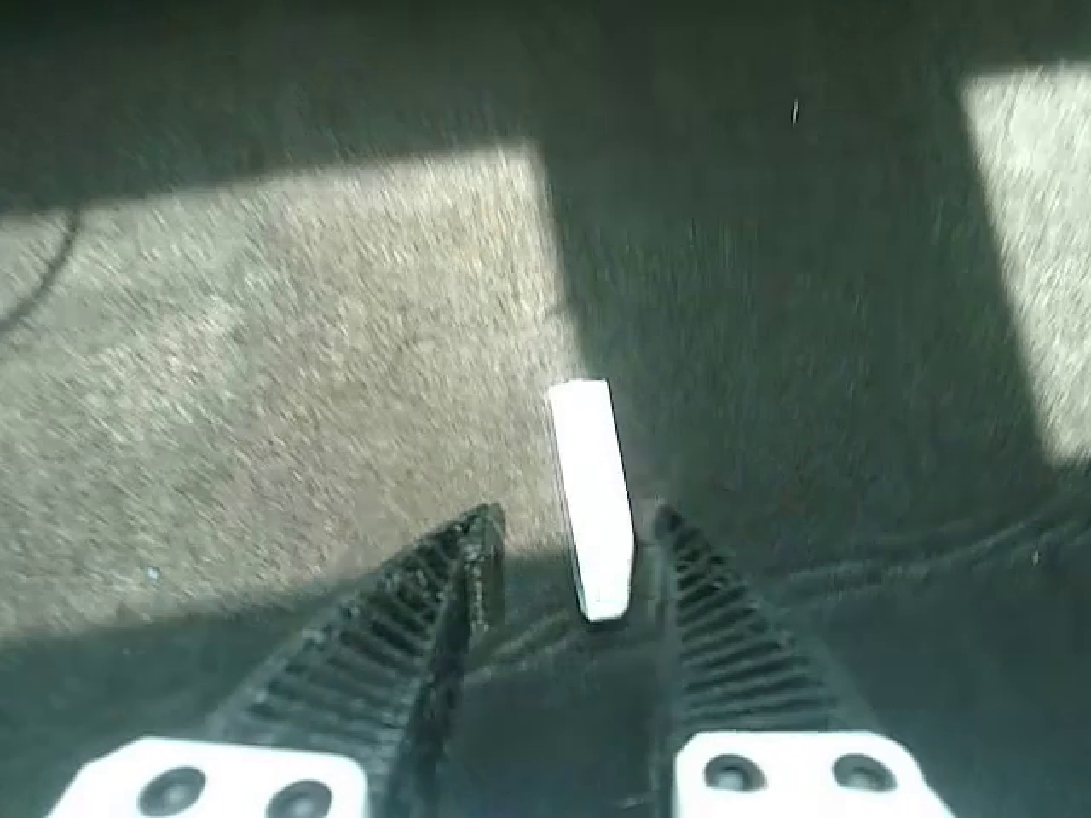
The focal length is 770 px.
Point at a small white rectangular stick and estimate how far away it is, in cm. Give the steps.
Pixel: (592, 571)
Opposite edges: (578, 380), (613, 619)
Apparent size = sqrt((613 - 578)**2 + (619 - 380)**2) = 242 px
Actual size ~ 7.1 cm
Depth = focal length * actual size / apparent size = 770 * 7.1 / 242 = 22.6 cm
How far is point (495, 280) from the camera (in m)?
0.24
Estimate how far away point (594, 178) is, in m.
0.25
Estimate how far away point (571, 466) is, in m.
0.23
